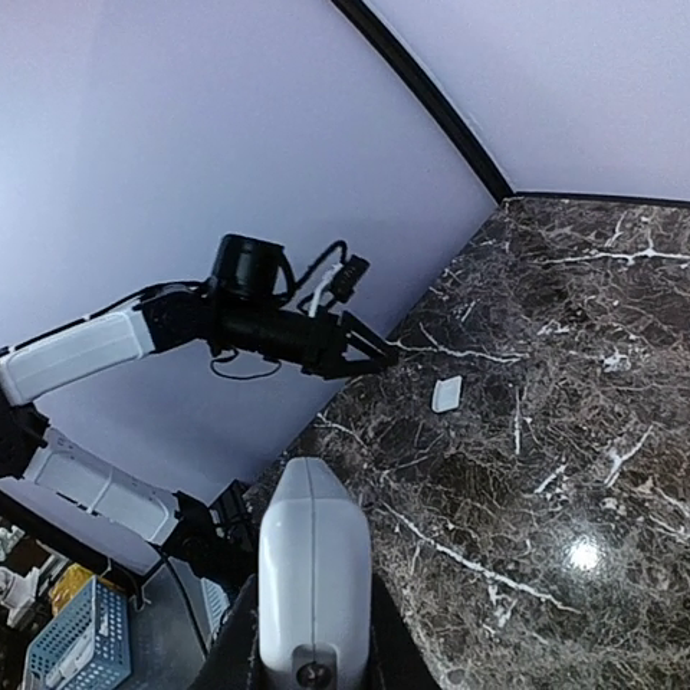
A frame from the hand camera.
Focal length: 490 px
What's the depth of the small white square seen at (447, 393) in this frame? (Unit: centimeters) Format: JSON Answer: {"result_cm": 61.1}
